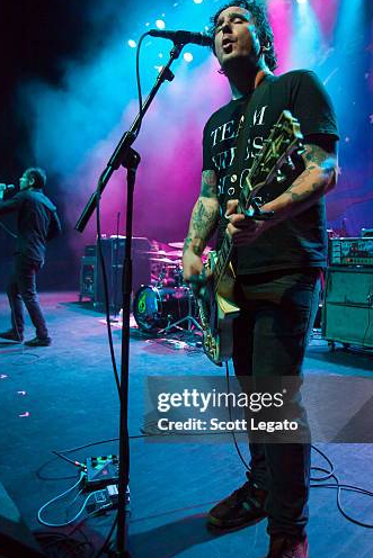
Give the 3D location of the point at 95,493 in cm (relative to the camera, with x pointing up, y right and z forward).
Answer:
(-102, -43, 196)

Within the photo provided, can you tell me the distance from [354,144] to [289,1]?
3.93 m

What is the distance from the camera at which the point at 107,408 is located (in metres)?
3.17

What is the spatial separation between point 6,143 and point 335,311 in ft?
38.7

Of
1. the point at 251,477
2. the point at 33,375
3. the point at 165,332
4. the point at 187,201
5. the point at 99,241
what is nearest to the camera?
the point at 99,241

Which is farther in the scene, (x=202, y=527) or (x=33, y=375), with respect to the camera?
(x=33, y=375)

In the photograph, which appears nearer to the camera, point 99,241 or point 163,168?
point 99,241

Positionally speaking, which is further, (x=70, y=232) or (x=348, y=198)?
(x=70, y=232)

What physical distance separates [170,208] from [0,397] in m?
10.3

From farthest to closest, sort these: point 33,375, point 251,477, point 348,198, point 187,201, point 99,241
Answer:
point 187,201 > point 348,198 > point 33,375 > point 251,477 > point 99,241

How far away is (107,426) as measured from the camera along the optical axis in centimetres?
282

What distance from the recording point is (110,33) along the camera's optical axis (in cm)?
1117

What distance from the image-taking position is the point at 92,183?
1351 cm

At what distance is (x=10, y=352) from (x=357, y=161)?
6796 millimetres

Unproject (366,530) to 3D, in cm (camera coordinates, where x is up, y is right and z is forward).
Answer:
(-107, 76, 171)

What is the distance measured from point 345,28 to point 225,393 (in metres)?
8.04

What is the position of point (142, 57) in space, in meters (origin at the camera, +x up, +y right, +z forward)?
(6.22, -1.23, 12.00)

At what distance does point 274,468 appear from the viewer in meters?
1.40

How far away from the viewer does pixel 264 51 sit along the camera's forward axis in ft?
5.98

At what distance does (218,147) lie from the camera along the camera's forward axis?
1.90m

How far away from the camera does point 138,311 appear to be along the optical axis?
250 inches

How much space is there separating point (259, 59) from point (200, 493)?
6.58 feet

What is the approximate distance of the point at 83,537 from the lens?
1689 millimetres
